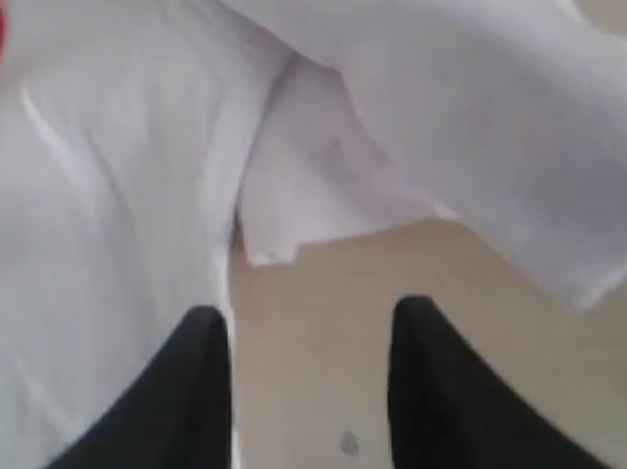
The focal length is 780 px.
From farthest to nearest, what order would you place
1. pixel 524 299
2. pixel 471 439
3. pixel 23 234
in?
pixel 23 234 > pixel 524 299 > pixel 471 439

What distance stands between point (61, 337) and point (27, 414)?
22 millimetres

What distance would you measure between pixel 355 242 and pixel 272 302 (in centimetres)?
2.4

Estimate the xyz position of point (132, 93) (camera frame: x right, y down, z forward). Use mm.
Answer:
(-44, -34, 186)

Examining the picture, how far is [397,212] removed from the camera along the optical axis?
168 mm

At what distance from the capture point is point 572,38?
122 mm

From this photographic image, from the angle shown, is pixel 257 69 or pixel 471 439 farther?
pixel 257 69

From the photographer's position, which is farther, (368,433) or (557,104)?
(368,433)

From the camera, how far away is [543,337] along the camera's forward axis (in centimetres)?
16.1

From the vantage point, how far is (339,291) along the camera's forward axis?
0.571ft

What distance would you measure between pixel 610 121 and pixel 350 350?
0.258 feet

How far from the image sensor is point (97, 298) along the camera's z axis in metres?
0.192

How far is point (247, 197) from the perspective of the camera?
0.179 meters

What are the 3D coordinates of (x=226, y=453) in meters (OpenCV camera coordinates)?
(-0.012, 0.031, 0.115)

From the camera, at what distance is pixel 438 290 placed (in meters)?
0.167

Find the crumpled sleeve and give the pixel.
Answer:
(498, 72)

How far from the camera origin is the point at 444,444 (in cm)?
8.5
